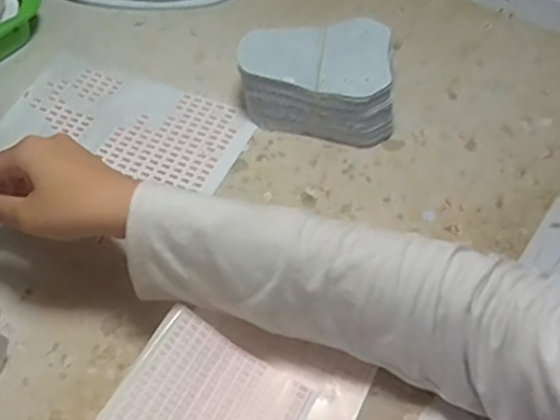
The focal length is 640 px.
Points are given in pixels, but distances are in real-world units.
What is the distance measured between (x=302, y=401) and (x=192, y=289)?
0.321 feet

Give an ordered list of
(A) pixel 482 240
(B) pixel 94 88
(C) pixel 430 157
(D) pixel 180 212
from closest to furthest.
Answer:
(D) pixel 180 212 → (A) pixel 482 240 → (C) pixel 430 157 → (B) pixel 94 88

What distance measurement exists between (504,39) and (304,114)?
207mm

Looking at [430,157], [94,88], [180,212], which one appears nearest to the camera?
[180,212]

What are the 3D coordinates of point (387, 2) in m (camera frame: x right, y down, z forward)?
(0.103, -0.200, 0.627)

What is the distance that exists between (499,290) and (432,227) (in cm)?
13.2

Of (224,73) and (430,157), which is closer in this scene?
(430,157)

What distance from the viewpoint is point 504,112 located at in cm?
54.0

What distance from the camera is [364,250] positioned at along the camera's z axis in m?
0.357

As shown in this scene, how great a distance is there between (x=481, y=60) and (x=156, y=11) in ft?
1.025

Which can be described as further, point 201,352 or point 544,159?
point 544,159

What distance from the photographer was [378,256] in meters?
0.353

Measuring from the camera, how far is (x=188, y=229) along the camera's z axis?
364 mm

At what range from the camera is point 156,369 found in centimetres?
38.3

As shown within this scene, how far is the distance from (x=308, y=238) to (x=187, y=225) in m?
0.069

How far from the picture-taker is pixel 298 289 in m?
0.368

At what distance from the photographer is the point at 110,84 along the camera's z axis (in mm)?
574

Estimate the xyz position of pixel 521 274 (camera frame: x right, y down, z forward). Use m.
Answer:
(0.133, 0.036, 0.361)

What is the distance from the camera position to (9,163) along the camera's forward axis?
0.393 m

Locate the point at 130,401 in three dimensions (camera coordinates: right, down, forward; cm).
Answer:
(-8.8, 11.2, 37.1)

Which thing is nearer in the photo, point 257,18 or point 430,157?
point 430,157

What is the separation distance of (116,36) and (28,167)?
27.2 centimetres

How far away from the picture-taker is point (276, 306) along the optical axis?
1.240 feet
